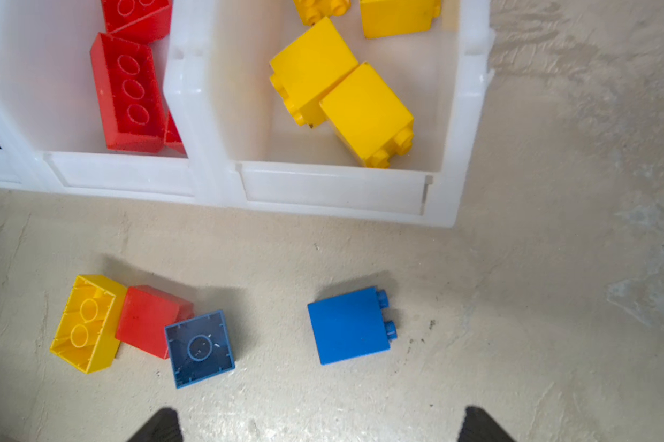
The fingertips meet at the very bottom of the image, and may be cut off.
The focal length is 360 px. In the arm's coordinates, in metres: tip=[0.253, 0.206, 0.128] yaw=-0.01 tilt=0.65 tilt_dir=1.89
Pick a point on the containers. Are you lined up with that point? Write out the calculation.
Containers: pixel (329, 191)
Going straight down, the gripper lands at: (362, 358)
Gap right in the image ≈ -0.011 m
Gap up in the image ≈ 0.078 m
Image right, in the arm's axes = (cos(yaw), sin(yaw)) = (cos(-0.01), sin(-0.01)) = (1.000, -0.010)
Image up, in the arm's axes = (-sin(yaw), cos(yaw)) = (0.010, 1.000)
Move = gap right × image right + gap up × image up = -0.011 × (1.000, -0.010) + 0.078 × (0.010, 1.000) = (-0.010, 0.078) m
Target = tip + move = (0.253, 0.206) + (-0.010, 0.078) = (0.243, 0.284) m
Distance to move = √((-0.010)² + 0.078²) = 0.079 m
Lined up (within 0.02 m)? 0.079 ≥ 0.02, so no
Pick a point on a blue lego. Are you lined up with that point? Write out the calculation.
Blue lego: pixel (349, 325)
Going straight down, the gripper lands at: (362, 358)
Gap right in the image ≈ -0.006 m
Gap up in the image ≈ 0.016 m
Image right, in the arm's axes = (cos(yaw), sin(yaw)) = (cos(-0.01), sin(-0.01)) = (1.000, -0.010)
Image up, in the arm's axes = (-sin(yaw), cos(yaw)) = (0.010, 1.000)
Move = gap right × image right + gap up × image up = -0.006 × (1.000, -0.010) + 0.016 × (0.010, 1.000) = (-0.006, 0.016) m
Target = tip + move = (0.253, 0.206) + (-0.006, 0.016) = (0.247, 0.222) m
Distance to move = √((-0.006)² + 0.016²) = 0.017 m
Lined up (within 0.02 m)? 0.017 < 0.02, so yes
